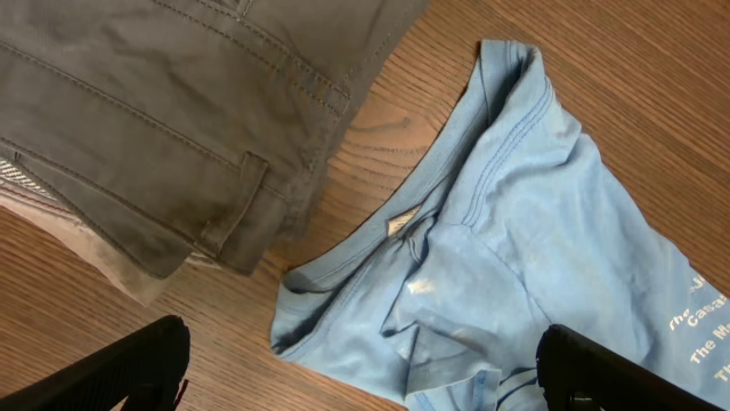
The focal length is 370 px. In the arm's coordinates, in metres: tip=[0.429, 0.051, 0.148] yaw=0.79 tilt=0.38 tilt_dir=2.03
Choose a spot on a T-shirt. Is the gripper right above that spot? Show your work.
T-shirt: at (508, 247)
Where the gripper would land: (335, 233)
Gap right in the image ≈ 0.116 m
Gap up in the image ≈ -0.008 m
Image right, in the arm's axes = (cos(yaw), sin(yaw)) = (cos(0.79), sin(0.79)) = (0.704, 0.710)
Image up, in the arm's axes = (-sin(yaw), cos(yaw)) = (-0.710, 0.704)
Move = gap right * image right + gap up * image up = 0.116 * (0.704, 0.710) + (-0.008) * (-0.710, 0.704) = (0.087, 0.077) m
New position = tip + move = (0.429, 0.051) + (0.087, 0.077) = (0.516, 0.128) m
Distance to move = sqrt(0.087^2 + 0.077^2) = 0.116 m
Lined up (within 0.02 m)? 0.116 >= 0.02, so no
